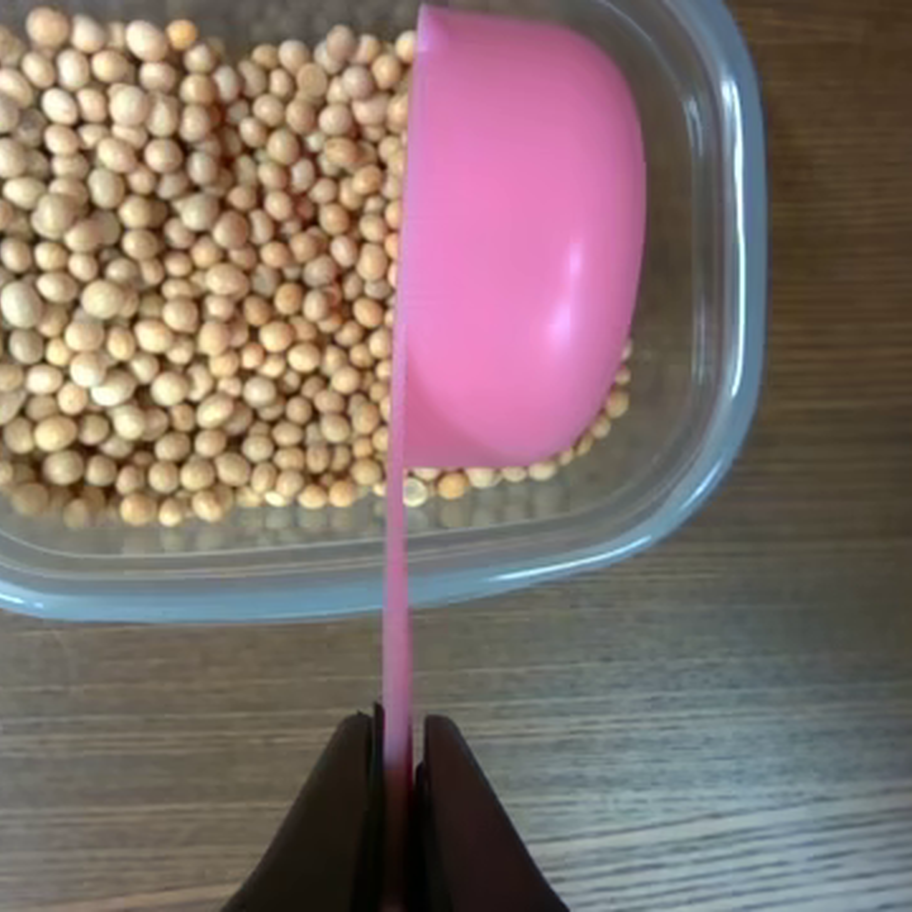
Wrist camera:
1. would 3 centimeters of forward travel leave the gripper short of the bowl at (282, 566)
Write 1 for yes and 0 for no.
1
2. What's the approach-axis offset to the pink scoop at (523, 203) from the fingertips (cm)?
3.5 centimeters
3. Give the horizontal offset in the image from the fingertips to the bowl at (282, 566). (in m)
left by 0.021 meters
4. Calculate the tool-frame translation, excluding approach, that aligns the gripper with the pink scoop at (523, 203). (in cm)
right by 1.5 centimeters / up by 5.7 centimeters
